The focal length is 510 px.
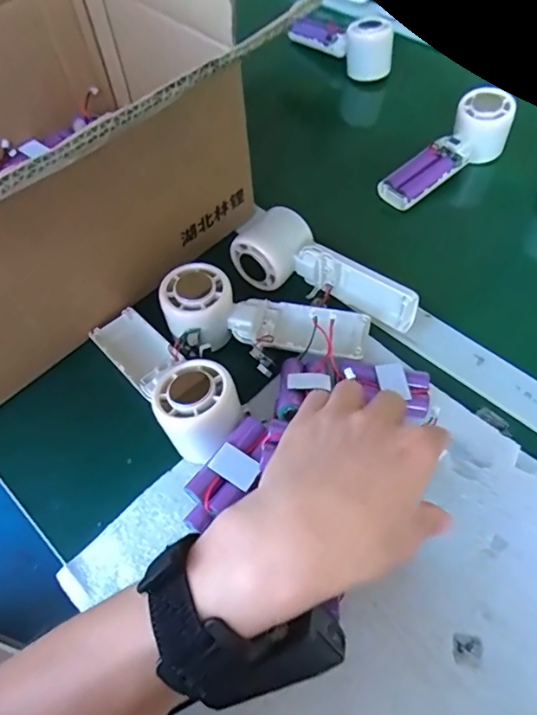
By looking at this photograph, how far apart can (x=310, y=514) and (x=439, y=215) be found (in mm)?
490

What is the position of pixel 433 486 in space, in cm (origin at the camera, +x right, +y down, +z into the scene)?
(11.4, 9.0, 35.4)

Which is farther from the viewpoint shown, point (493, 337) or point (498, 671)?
point (493, 337)

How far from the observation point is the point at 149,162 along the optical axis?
1.252ft

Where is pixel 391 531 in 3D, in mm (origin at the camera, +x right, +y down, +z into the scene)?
(53, 75, 222)

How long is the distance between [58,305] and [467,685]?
38.7 cm

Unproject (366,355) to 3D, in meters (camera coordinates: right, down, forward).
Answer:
(0.078, -0.002, 0.404)

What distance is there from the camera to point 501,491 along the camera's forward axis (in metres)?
0.350

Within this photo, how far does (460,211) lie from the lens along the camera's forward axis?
595 mm

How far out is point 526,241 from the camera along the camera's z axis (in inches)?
21.72

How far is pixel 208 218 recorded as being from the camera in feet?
1.517

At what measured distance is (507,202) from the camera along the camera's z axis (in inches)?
22.87

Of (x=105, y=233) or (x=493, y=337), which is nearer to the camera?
(x=105, y=233)

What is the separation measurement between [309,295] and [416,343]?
0.104 meters

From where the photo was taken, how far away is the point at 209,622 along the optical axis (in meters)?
0.199

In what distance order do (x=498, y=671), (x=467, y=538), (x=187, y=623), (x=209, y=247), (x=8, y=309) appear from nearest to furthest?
(x=187, y=623) → (x=498, y=671) → (x=467, y=538) → (x=8, y=309) → (x=209, y=247)

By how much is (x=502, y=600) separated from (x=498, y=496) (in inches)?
2.56

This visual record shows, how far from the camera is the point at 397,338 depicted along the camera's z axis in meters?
0.418

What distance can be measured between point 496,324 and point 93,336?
17.75 inches

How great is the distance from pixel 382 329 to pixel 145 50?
14.73 inches

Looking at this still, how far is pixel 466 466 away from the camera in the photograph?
0.361 meters

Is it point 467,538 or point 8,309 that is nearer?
point 467,538

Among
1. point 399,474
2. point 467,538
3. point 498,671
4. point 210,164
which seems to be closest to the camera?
point 399,474
